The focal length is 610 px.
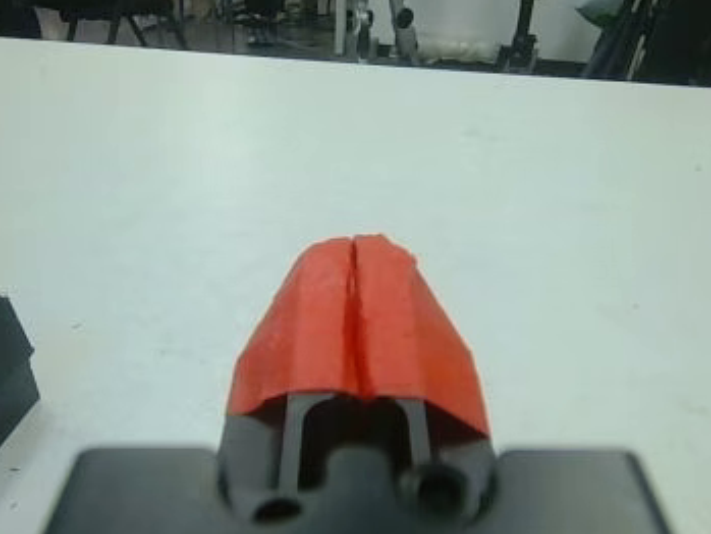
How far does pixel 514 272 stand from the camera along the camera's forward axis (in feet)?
0.934

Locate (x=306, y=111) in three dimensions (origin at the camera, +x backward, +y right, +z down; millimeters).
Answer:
(-481, -38, -120)

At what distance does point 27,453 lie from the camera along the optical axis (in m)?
0.184

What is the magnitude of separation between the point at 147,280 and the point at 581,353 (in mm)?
186

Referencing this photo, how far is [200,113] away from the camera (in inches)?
18.43

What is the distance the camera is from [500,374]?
22.3 centimetres

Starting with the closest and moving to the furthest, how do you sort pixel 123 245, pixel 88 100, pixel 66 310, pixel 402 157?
pixel 66 310 < pixel 123 245 < pixel 402 157 < pixel 88 100

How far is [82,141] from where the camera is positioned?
41.2 cm

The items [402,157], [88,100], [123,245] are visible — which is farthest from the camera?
[88,100]

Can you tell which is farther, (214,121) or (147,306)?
(214,121)

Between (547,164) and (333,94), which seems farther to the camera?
(333,94)

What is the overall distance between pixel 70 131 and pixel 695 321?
399mm

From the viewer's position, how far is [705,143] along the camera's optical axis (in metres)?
0.444

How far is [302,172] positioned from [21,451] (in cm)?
23.5

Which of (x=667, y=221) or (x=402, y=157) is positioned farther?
(x=402, y=157)

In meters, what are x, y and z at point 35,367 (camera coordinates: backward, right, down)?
(-0.218, -0.117, 0.037)

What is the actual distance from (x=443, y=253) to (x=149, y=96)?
1.054 feet

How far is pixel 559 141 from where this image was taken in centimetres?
44.0

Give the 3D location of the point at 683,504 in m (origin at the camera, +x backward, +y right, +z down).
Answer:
(-0.175, 0.097, 0.070)

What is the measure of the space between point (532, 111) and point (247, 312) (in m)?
0.341

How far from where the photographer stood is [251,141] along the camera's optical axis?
422 mm

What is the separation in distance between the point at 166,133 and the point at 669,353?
343 mm

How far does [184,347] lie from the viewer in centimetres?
23.1
